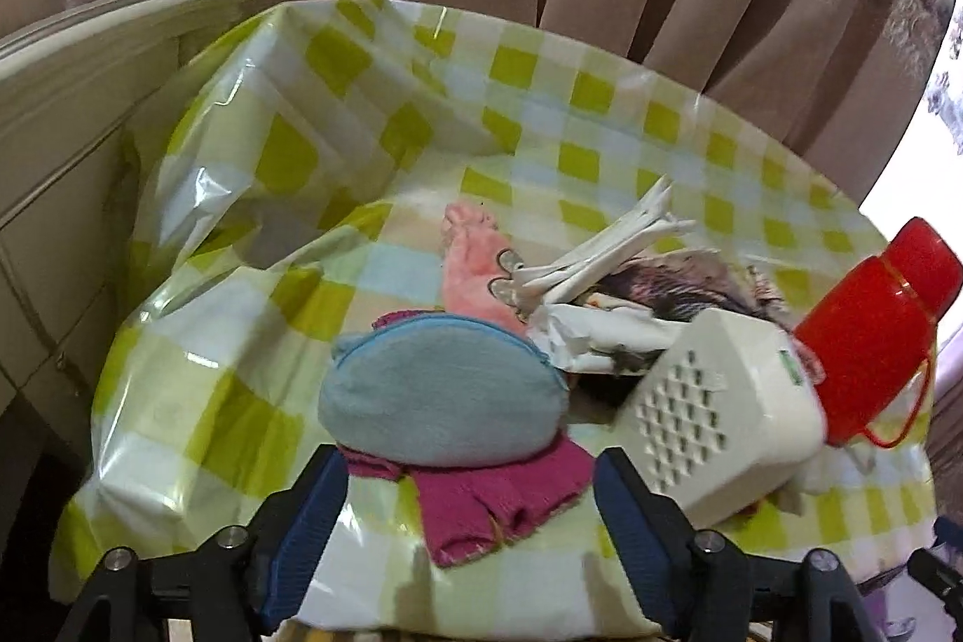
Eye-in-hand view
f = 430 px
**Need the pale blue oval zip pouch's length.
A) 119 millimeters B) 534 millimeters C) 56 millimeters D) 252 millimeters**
A

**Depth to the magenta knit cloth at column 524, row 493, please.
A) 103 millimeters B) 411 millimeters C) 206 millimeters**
C

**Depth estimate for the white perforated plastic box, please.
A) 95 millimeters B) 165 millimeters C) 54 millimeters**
B

